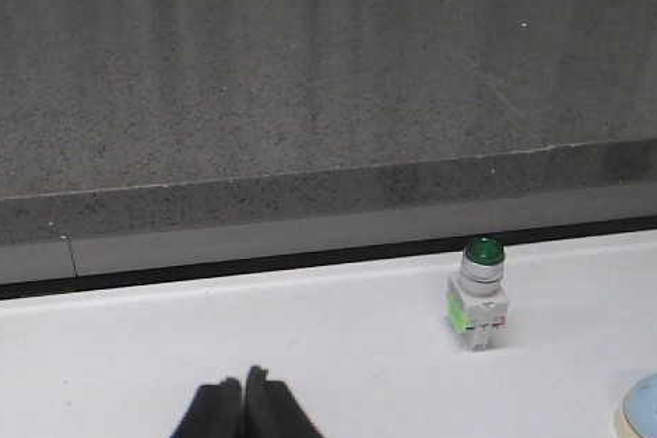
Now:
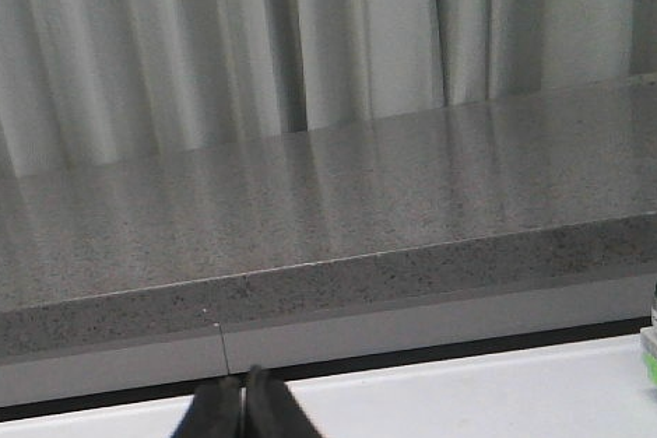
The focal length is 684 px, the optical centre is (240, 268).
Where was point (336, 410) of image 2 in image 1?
[180, 322]
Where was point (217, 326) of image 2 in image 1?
[64, 238]
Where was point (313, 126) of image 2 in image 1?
out of view
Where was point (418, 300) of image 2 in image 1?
[264, 221]
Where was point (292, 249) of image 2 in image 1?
[144, 159]
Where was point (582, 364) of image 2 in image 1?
[398, 285]
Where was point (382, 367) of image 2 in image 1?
[225, 275]
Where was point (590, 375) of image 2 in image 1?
[403, 299]
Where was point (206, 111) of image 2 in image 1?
out of view
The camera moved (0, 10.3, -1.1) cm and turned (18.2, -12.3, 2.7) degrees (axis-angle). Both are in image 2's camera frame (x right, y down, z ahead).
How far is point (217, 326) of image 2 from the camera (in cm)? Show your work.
In image 1: (64, 238)
Lens distortion: small
With the camera's turn undone = (64, 238) rotated by (-18.2, 12.3, -2.7) degrees = (216, 463)
Parallax in y = 463 - 326 = 137 px
Pixels from centre = 463 - 268 = 195 px
Depth = (focal length · move down - pixels from centre · move ahead) / parallax = (684 · 10.3 - 195 · (-1.1)) / 137 = (7045.2 - (-214.5)) / 137 = 7259.7 / 137 = 53.0 cm
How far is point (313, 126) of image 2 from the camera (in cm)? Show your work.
In image 1: out of view, so can't triangulate
Estimated depth ≈ 111.2 cm
